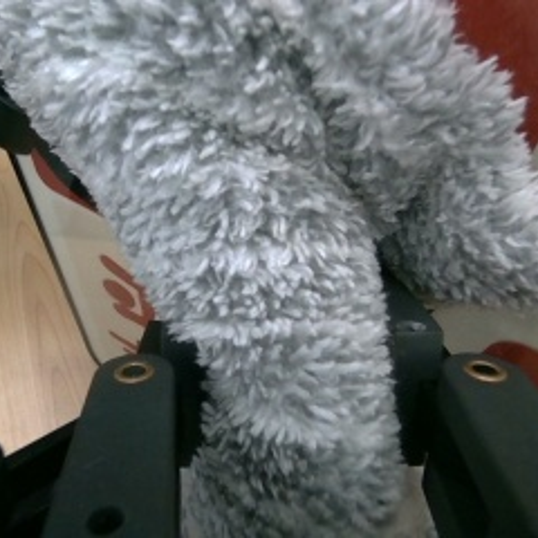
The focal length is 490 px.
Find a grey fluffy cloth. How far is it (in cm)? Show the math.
Position in the image: (283, 135)
Edge pixels: (145, 283), (518, 125)
Apparent size = sqrt((518 - 145)**2 + (283 - 125)**2) = 405 px
Physical size ~ 6.0 cm
Depth = focal length * physical size / apparent size = 490 * 6.0 / 405 = 7.3 cm
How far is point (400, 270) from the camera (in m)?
0.09
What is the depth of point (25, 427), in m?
0.29
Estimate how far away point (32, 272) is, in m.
0.34
